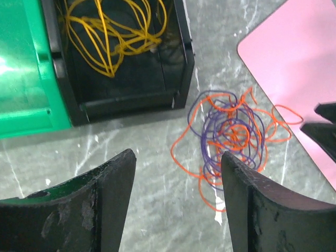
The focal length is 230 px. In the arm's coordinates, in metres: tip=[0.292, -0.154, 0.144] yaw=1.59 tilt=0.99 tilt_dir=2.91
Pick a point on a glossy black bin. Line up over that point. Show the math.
Glossy black bin: pixel (182, 79)
Going straight down, the gripper lands at: (143, 147)
Gap right in the image ≈ 0.027 m
Gap up in the image ≈ 0.070 m
Image right, in the arm's axes = (cos(yaw), sin(yaw)) = (cos(1.59), sin(1.59)) = (-0.019, 1.000)
Image up, in the arm's axes = (-sin(yaw), cos(yaw)) = (-1.000, -0.019)
Move = gap right · image right + gap up · image up = 0.027 · (-0.019, 1.000) + 0.070 · (-1.000, -0.019) = (-0.071, 0.026) m
New position = tip + move = (0.292, -0.154) + (-0.071, 0.026) = (0.221, -0.128) m
Length of the move = √((-0.071)² + 0.026²) = 0.076 m
Already lined up (within 0.02 m)? 0.076 ≥ 0.02, so no
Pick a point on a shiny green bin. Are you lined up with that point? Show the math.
Shiny green bin: pixel (7, 63)
Going straight down, the gripper lands at: (143, 147)
Gap right in the image ≈ -0.141 m
Gap up in the image ≈ 0.086 m
Image right, in the arm's axes = (cos(yaw), sin(yaw)) = (cos(1.59), sin(1.59)) = (-0.019, 1.000)
Image up, in the arm's axes = (-sin(yaw), cos(yaw)) = (-1.000, -0.019)
Move = gap right · image right + gap up · image up = -0.141 · (-0.019, 1.000) + 0.086 · (-1.000, -0.019) = (-0.083, -0.143) m
New position = tip + move = (0.292, -0.154) + (-0.083, -0.143) = (0.209, -0.297) m
Length of the move = √((-0.083)² + (-0.143)²) = 0.165 m
Lined up (within 0.02 m)? 0.165 ≥ 0.02, so no
